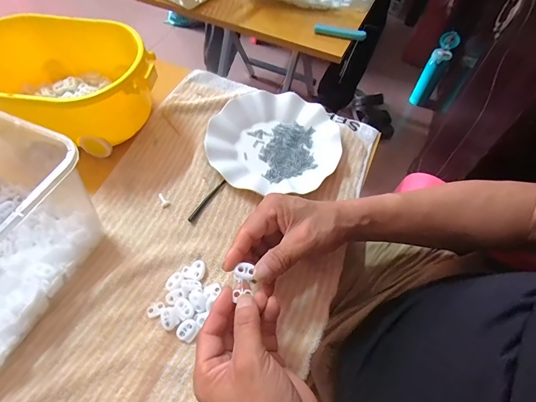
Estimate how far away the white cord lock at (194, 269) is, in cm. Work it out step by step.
Edges: (185, 272), (205, 272)
True span ≈ 2.3 cm
Apparent span = 205 - 185 = 20 px
Focal length ≈ 330 px
Distance from the camera = focal length · true span / apparent span = 330 · 2.3 / 20 = 37.9 cm
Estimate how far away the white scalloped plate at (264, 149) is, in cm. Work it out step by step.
Edges: (203, 144), (342, 144)
True span ≈ 19.4 cm
Apparent span = 342 - 203 = 139 px
Distance from the camera = focal length · true span / apparent span = 330 · 19.4 / 139 = 46.1 cm
